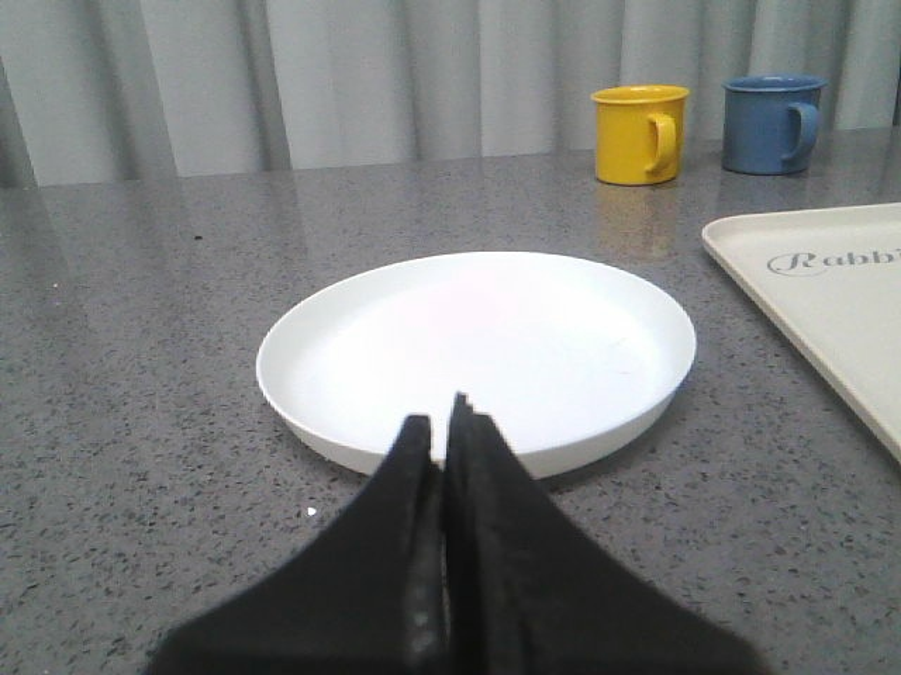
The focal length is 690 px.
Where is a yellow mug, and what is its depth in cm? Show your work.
Location: (639, 118)
Opposite edges: (597, 135), (682, 135)
Span in the image = 682 − 597 = 85 px
Actual span ≈ 6.7 cm
Distance = focal length × actual span / span in the image = 690 × 6.7 / 85 = 54.4 cm
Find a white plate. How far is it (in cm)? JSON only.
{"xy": [568, 348], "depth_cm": 31.9}
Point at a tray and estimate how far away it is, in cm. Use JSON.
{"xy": [821, 267], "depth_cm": 37.4}
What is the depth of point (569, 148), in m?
0.718
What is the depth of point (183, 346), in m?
0.357
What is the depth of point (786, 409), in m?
0.262
